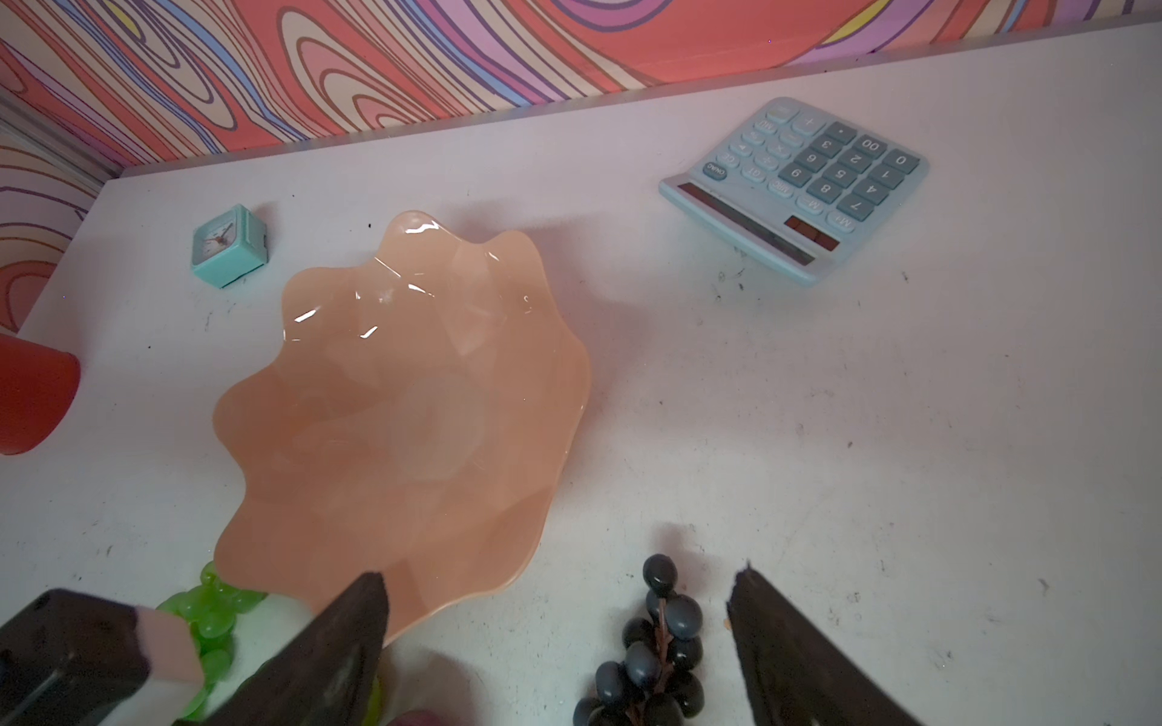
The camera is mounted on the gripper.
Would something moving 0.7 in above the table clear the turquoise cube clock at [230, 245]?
No.
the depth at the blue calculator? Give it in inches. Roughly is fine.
11
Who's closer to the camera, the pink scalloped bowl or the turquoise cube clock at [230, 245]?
pink scalloped bowl
